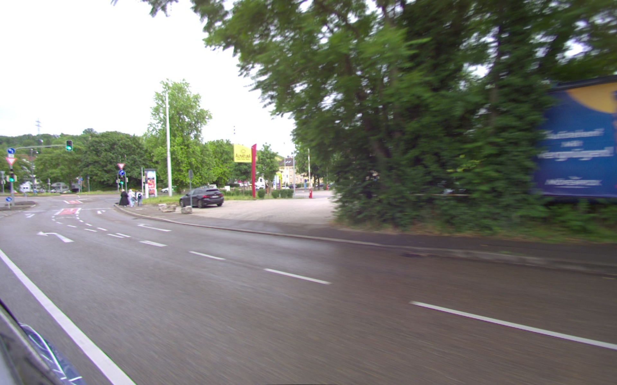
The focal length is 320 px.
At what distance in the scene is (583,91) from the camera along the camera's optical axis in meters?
7.50

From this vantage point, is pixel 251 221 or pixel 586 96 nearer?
pixel 586 96

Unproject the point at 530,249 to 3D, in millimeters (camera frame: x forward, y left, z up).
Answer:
(6418, -4536, -1128)

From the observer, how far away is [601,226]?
7135 millimetres

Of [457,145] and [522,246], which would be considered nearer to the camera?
[522,246]

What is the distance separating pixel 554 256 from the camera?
19.2 feet

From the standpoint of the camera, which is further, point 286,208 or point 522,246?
point 286,208

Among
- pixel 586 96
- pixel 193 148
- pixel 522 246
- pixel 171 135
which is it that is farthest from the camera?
pixel 193 148

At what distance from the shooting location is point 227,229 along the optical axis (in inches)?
496

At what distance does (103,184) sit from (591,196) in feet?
275

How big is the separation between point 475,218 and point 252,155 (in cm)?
2576

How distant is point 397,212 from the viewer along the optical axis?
9.26m

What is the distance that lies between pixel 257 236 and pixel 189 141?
3937 cm

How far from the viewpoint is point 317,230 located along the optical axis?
34.6 ft

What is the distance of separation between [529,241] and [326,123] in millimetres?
5574

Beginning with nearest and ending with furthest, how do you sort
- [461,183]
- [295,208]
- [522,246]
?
[522,246] < [461,183] < [295,208]

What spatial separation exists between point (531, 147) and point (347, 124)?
5.07m

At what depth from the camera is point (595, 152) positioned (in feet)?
24.3

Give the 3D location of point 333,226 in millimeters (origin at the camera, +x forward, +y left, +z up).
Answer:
(10652, -980, -1155)

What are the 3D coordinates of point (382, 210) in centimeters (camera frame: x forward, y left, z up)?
(1015, -250, -58)

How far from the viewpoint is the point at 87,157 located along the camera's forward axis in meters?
71.7

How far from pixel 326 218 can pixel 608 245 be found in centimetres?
864

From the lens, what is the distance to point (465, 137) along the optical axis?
9271 millimetres
